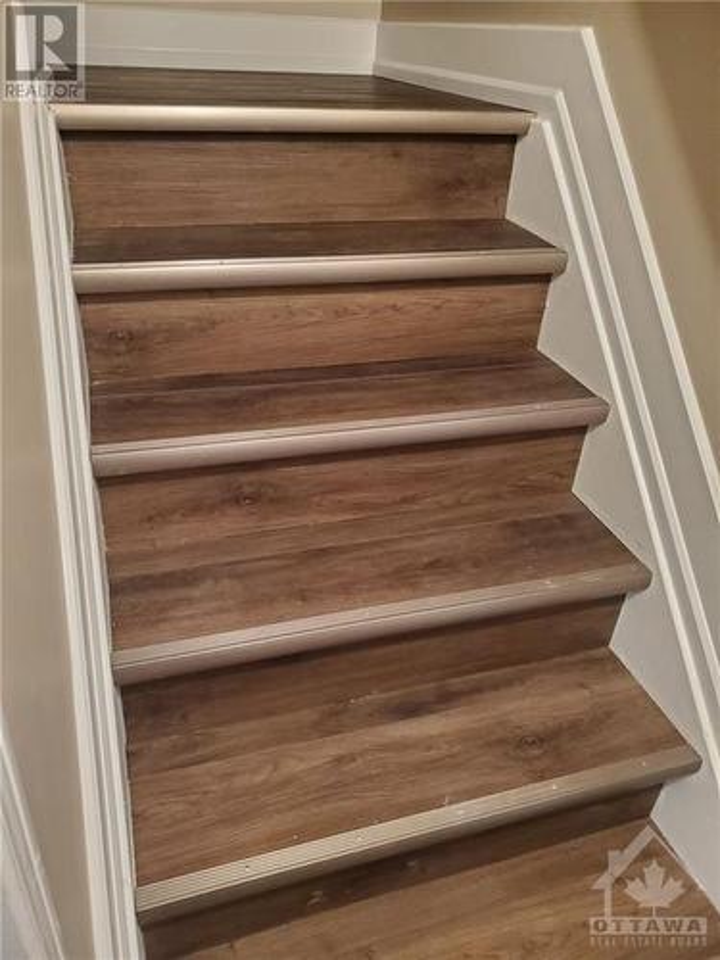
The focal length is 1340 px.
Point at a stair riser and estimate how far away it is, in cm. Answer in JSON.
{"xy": [379, 878], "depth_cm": 218.1}
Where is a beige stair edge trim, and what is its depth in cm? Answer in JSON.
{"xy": [409, 834], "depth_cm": 209.1}
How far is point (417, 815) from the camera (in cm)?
211.1
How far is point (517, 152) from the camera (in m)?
2.652
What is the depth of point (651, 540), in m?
2.342
